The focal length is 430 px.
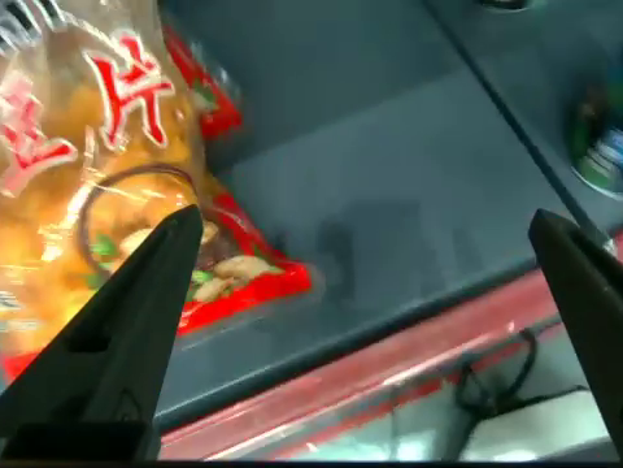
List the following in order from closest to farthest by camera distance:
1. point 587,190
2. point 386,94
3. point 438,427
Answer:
1. point 587,190
2. point 386,94
3. point 438,427

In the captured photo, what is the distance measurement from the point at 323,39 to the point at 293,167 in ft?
0.357

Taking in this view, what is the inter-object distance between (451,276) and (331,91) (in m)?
0.151

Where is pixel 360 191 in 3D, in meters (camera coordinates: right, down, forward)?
(0.031, -0.026, 0.266)

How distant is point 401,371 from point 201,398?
114 mm

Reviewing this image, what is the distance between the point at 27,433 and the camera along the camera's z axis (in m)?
0.065

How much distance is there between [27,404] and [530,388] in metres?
1.143

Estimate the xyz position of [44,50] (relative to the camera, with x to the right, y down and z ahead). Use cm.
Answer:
(-11.2, -7.8, 18.8)

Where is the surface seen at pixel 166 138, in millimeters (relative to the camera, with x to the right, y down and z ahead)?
(-68, -45, 207)

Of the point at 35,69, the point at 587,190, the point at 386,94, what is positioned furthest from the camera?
the point at 386,94

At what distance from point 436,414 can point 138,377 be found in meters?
1.047

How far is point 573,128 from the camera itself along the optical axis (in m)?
0.252

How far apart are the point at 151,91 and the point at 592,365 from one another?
0.644ft

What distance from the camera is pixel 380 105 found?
0.287 m

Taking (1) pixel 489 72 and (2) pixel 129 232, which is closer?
(2) pixel 129 232

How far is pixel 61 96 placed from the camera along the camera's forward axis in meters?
0.192

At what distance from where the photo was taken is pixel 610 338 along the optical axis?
0.086m

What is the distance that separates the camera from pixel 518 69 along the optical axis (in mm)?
279

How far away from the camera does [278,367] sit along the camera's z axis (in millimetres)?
235

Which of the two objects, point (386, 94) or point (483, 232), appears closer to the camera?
point (483, 232)

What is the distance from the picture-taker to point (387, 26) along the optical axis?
0.312 m

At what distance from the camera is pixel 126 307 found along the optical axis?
0.289ft
